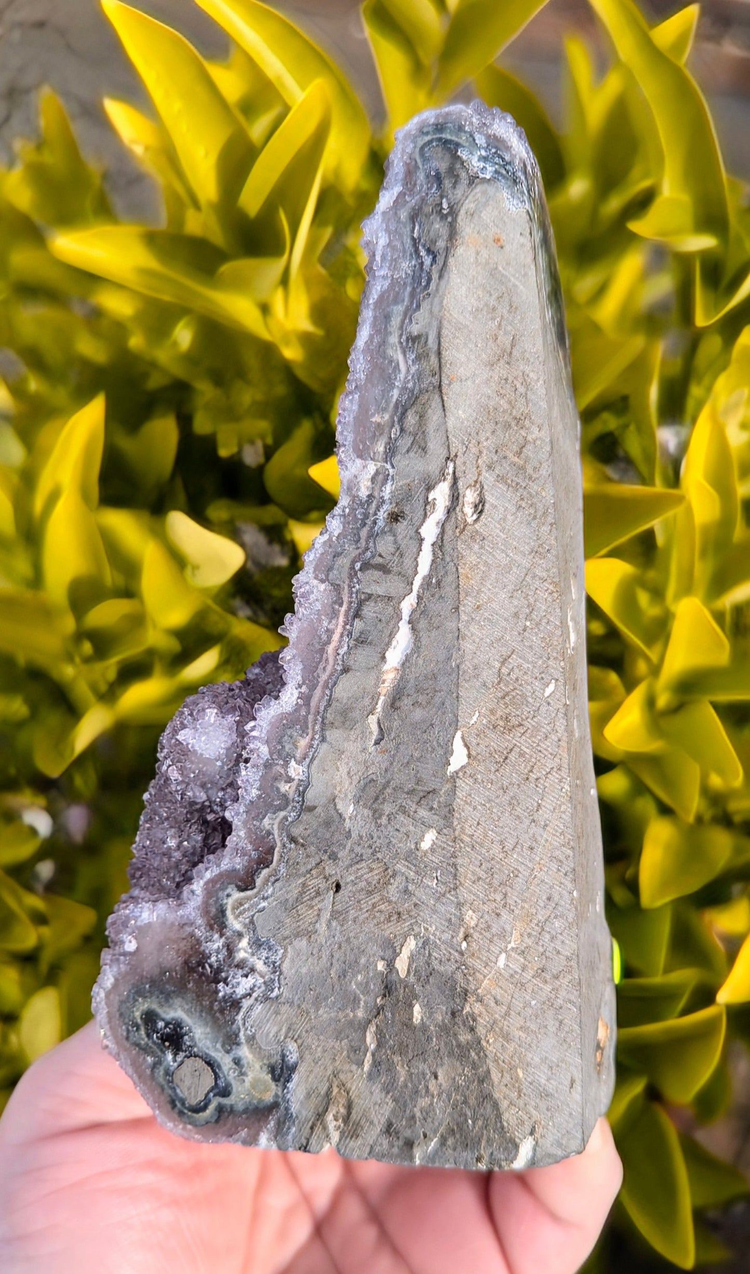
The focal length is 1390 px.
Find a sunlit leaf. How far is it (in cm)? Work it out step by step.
Location: (162, 269)
Endpoints: (57, 236), (261, 315)
Span in pixels = √((261 − 57)² + (315 − 236)²) = 219 px
Real span ≈ 5.0 cm
Distance from the camera = focal length × real span / span in pixels = 1390 × 5.0 / 219 = 31.7 cm
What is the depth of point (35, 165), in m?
0.358
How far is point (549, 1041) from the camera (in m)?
0.271
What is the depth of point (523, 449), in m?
0.253
